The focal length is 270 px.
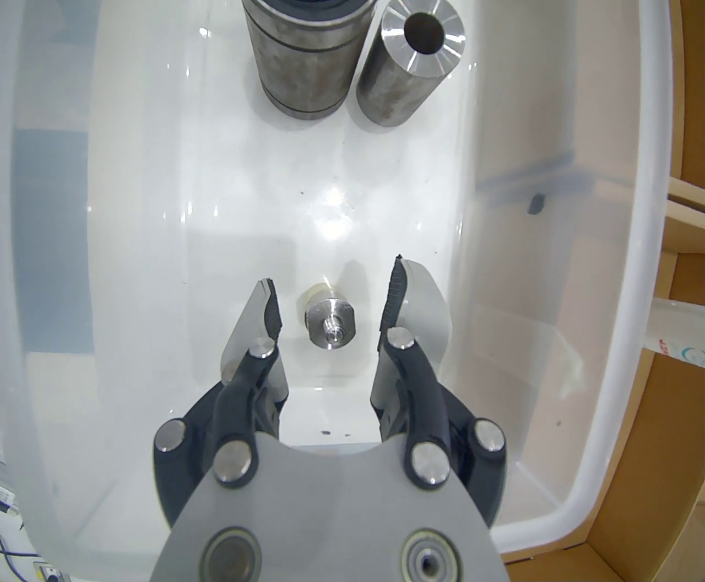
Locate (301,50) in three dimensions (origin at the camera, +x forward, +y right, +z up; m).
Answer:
(0.094, -0.016, 0.085)

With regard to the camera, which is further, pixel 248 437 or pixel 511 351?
pixel 511 351

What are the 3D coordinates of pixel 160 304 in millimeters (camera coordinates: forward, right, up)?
(152, -108, -15)

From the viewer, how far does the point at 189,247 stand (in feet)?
0.496

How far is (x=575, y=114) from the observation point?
0.100 m

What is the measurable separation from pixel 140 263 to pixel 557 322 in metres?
0.212

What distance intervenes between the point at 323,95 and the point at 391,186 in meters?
0.063

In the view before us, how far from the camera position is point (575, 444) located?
95 mm

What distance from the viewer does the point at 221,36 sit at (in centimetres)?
13.8

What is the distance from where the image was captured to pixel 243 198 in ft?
0.501

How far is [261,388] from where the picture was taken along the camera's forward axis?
0.252 feet

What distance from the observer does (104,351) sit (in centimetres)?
15.1

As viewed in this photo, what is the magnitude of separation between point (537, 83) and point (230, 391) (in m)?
0.184

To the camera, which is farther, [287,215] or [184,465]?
[287,215]

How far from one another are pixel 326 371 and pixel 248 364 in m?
0.103

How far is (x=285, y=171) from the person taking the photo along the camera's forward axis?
15.4cm

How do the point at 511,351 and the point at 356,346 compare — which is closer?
the point at 511,351

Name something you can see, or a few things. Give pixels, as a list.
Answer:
- clear bin [654,231]
